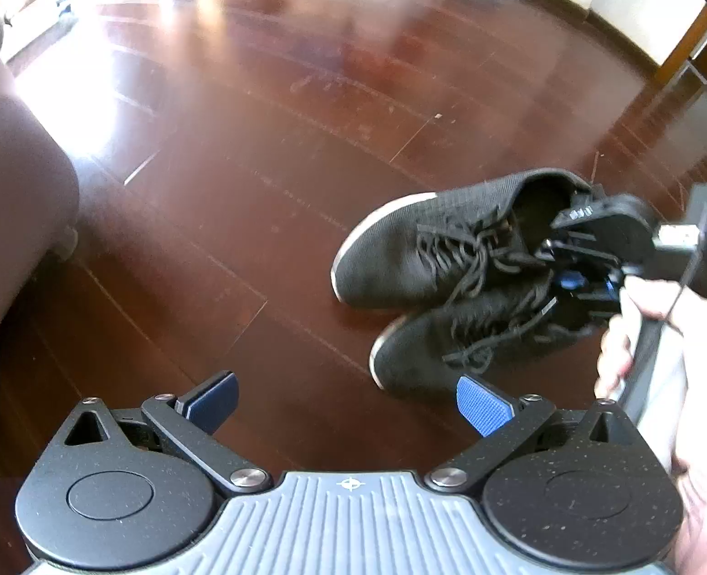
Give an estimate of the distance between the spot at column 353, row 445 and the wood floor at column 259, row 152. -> Around 352 mm.
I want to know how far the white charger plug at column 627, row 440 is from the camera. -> I don't see the white charger plug anywhere in the frame.
